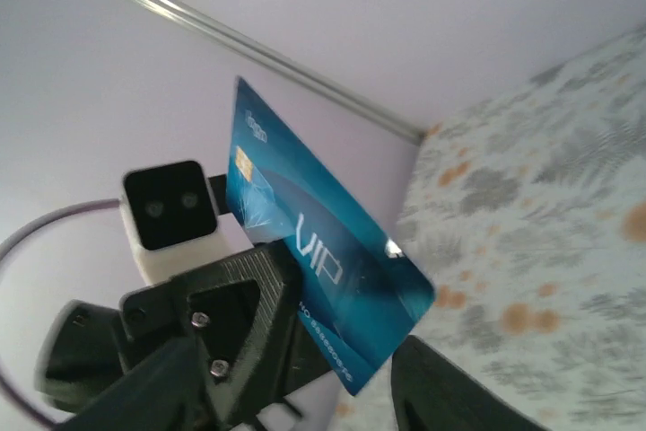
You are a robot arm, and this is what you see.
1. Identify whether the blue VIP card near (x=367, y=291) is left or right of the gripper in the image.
right
